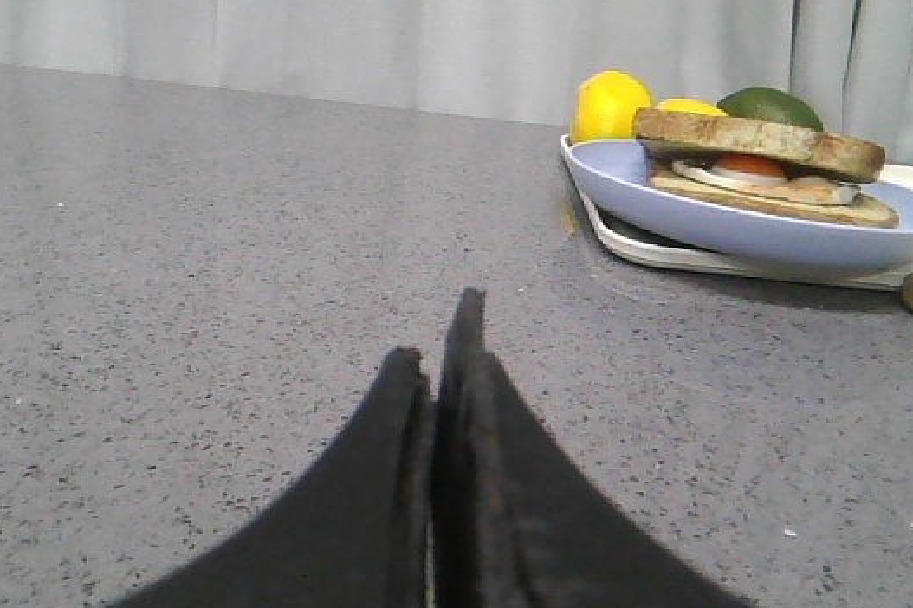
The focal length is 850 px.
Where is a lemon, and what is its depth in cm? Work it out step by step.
Location: (612, 96)
Edges: (577, 106), (645, 106)
Span in the image = 645 - 577 = 68 px
Physical span: about 5.0 cm
Depth = focal length * physical span / span in the image = 850 * 5.0 / 68 = 62.5 cm
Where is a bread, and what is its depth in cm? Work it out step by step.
Location: (669, 135)
Edges: (636, 130), (884, 159)
Span in the image = sqrt((884 - 636)^2 + (159 - 130)^2) = 250 px
Physical span: about 13.8 cm
Depth = focal length * physical span / span in the image = 850 * 13.8 / 250 = 46.9 cm
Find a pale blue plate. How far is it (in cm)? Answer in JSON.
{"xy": [763, 243], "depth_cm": 42.1}
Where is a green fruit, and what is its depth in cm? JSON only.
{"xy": [757, 101], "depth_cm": 65.4}
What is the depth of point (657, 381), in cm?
34.3
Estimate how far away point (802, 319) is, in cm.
42.0
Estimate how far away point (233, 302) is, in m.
0.374
